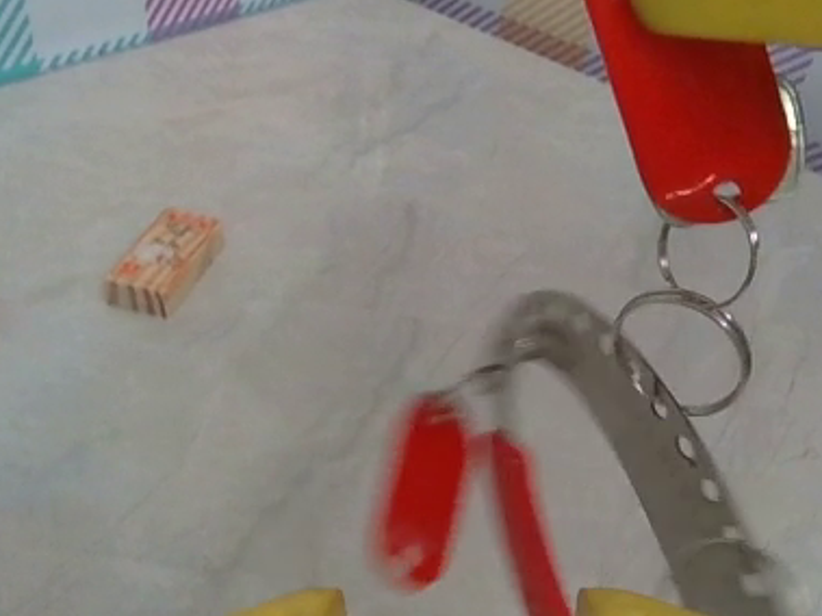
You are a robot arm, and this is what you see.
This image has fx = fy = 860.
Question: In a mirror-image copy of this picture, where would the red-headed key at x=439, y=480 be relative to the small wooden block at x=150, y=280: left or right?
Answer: left

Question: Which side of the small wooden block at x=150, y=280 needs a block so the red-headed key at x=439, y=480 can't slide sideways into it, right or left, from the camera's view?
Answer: right

